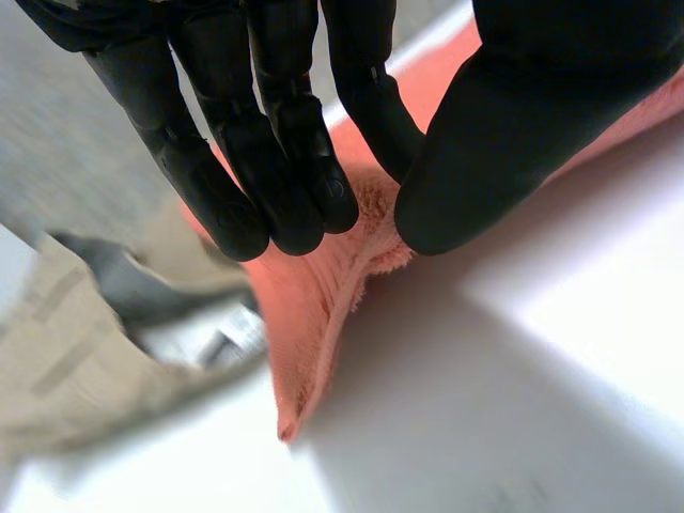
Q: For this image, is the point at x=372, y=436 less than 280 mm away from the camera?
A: Yes
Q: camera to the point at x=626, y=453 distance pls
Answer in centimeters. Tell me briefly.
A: The point at x=626, y=453 has a depth from the camera of 11.0 cm.
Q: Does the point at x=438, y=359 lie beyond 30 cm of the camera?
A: No
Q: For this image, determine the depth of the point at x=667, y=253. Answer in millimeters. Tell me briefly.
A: The distance from the camera to the point at x=667, y=253 is 141 mm.
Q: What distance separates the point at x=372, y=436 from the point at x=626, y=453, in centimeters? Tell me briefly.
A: As the crow flies, the point at x=372, y=436 to the point at x=626, y=453 is 8.0 cm.
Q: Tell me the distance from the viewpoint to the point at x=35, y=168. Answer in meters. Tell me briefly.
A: From where the picture was taken, the point at x=35, y=168 is about 0.527 m away.
